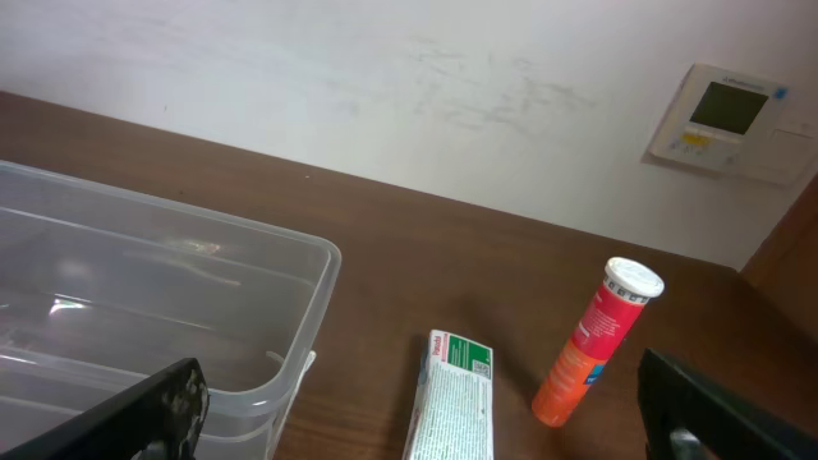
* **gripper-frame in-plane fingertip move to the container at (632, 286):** right by 13 cm; down by 6 cm
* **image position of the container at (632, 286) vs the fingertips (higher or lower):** higher
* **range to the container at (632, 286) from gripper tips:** 20 cm
